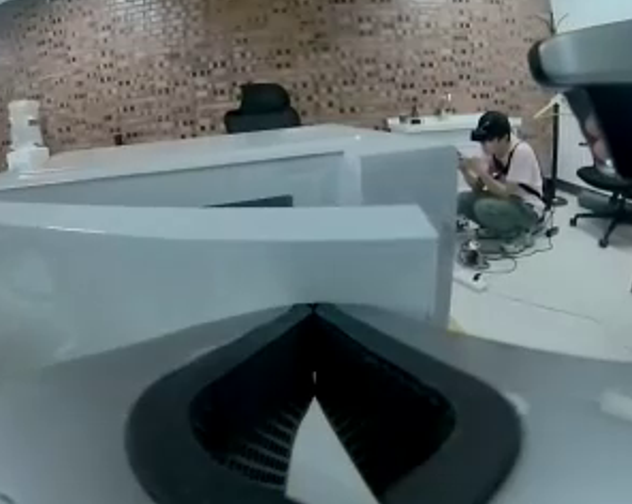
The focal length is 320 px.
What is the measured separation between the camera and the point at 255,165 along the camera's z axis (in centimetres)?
22.9

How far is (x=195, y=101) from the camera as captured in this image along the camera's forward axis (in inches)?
99.63

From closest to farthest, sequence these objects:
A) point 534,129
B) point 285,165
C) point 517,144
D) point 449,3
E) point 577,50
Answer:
point 577,50
point 285,165
point 517,144
point 449,3
point 534,129

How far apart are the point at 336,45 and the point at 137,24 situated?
6.072ft

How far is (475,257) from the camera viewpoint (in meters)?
2.02

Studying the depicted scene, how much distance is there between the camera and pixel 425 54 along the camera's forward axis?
7.903 ft

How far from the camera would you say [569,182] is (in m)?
2.74

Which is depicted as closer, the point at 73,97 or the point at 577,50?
the point at 577,50

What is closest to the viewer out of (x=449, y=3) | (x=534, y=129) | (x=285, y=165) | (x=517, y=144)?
(x=285, y=165)

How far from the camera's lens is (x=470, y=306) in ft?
5.38

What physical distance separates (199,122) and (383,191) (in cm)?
282.6

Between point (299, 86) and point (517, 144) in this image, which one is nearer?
point (517, 144)

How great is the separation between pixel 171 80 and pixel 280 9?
116.7cm

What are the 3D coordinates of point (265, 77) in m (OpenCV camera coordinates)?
(-0.447, -1.474, 2.468)

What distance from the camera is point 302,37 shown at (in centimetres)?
232.5

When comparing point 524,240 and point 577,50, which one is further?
point 524,240

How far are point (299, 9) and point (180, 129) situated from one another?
1.52 m

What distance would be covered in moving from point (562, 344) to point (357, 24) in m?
2.70

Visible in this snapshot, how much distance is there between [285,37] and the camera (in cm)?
231.9

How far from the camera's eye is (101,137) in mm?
2630

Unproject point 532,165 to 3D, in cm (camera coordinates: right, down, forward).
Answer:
(139.5, -48.2, 178.4)

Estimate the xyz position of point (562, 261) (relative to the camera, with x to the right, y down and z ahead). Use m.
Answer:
(1.565, 0.146, 1.822)

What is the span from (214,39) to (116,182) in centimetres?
282.8
